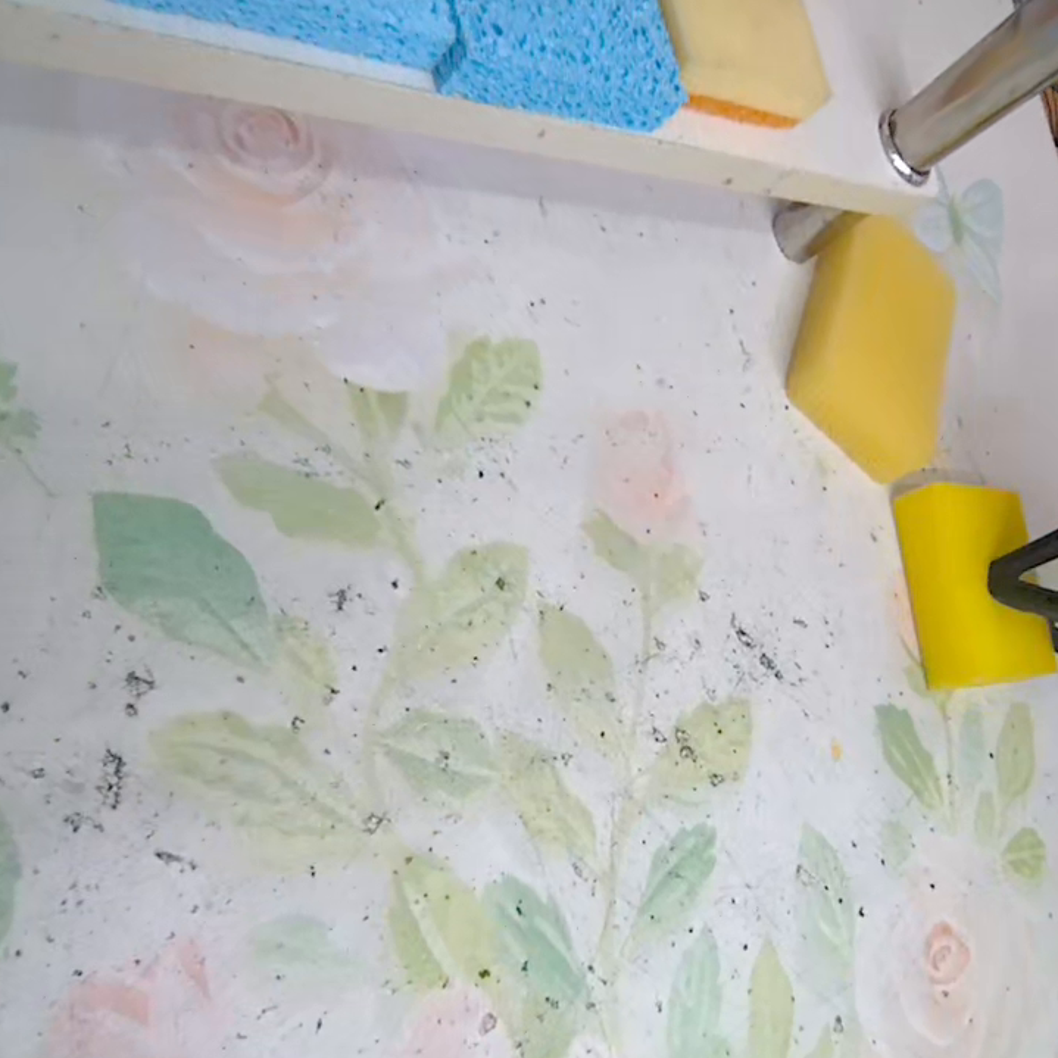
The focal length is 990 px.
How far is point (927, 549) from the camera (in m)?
0.448
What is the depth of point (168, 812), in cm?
23.6
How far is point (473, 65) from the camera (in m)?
0.247
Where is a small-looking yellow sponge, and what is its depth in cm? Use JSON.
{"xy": [961, 524], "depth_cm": 44.8}
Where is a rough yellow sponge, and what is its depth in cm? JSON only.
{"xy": [882, 297], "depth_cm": 44.2}
